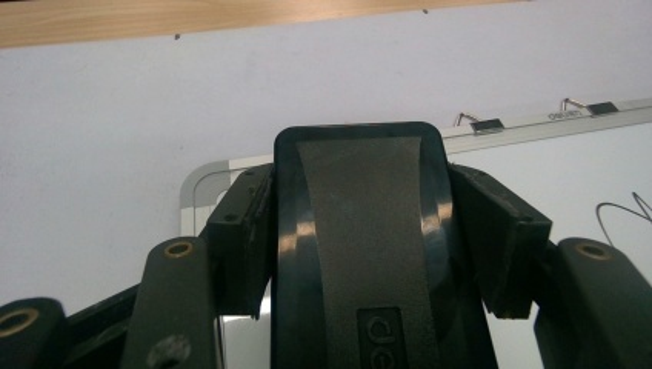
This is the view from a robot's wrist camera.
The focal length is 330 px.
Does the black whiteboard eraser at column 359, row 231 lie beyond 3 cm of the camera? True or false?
true
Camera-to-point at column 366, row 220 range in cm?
Depth: 7.8 cm.
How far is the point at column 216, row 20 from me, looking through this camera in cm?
Roughly 26.5 cm.
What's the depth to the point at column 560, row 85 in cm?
Roughly 23.9 cm from the viewpoint.
